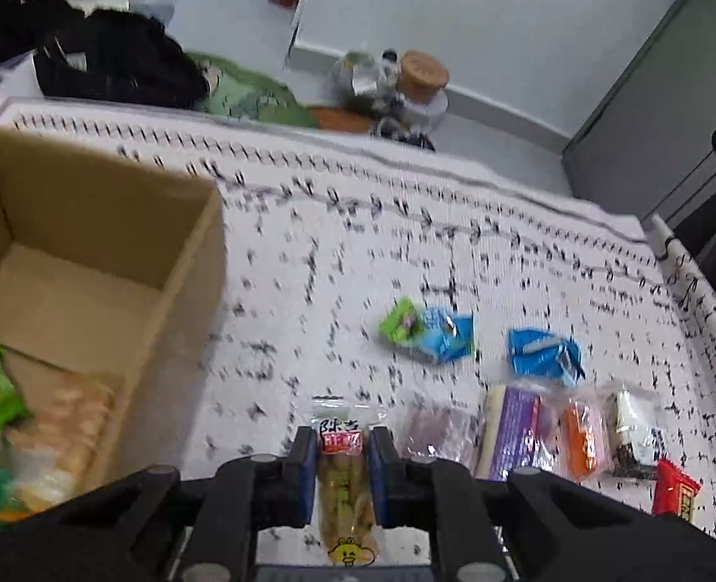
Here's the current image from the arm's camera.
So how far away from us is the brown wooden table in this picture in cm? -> brown wooden table not found
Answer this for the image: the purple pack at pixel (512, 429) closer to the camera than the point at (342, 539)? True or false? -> false
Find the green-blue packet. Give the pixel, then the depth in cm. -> (427, 328), 28.5 cm
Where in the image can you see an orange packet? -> (586, 435)
